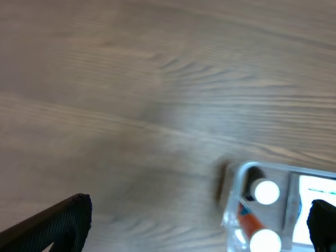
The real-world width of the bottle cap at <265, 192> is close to 3.6 centimetres.
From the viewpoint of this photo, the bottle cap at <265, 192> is 28.4 centimetres away.
